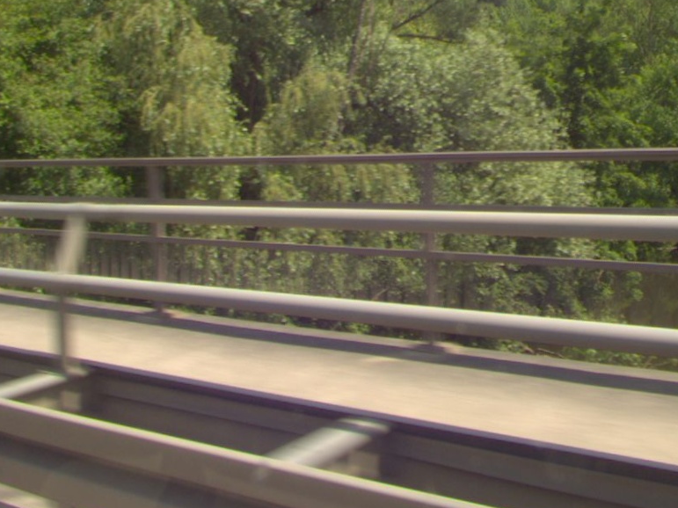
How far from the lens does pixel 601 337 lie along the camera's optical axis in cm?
2549

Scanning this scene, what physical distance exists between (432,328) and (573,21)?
1302 centimetres

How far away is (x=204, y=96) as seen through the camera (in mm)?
16605

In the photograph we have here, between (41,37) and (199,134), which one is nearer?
(199,134)

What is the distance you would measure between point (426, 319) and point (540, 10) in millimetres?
18618

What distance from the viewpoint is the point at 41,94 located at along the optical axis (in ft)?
60.7

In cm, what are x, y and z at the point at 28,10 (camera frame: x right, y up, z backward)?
(-620, 470, -1729)

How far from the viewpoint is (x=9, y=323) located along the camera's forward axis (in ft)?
23.0

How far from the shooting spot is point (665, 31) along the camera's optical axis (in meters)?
60.4

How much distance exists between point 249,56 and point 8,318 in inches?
676

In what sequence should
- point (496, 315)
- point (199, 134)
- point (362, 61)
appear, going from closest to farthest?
point (199, 134)
point (362, 61)
point (496, 315)

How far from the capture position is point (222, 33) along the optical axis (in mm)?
18824

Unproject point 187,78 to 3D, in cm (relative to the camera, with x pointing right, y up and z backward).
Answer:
(-270, 304, -1549)

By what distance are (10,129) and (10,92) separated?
78 centimetres

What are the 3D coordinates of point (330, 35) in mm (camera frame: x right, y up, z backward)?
(-225, 5869, -23762)

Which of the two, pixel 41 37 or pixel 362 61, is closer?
pixel 41 37

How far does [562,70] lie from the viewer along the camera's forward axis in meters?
34.5

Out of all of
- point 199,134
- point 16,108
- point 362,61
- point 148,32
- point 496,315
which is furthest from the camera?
point 496,315

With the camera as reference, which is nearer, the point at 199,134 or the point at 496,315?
the point at 199,134

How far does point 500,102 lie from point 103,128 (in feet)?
29.7

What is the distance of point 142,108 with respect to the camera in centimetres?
1863

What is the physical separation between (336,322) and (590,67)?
48.0 feet

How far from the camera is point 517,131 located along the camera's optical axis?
68.2 feet
